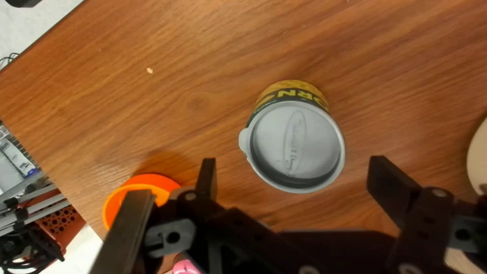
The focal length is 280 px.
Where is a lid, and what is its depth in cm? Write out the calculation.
Location: (291, 139)
Edges: (264, 109), (326, 184)
Size in pixels = √((326 - 264)² + (184 - 109)²) = 97 px
Real size ≈ 6.2 cm
Depth = focal length · real size / size in pixels = 280 · 6.2 / 97 = 17.9 cm
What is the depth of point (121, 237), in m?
0.091
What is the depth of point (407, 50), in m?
0.200
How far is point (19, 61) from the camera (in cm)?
26.7
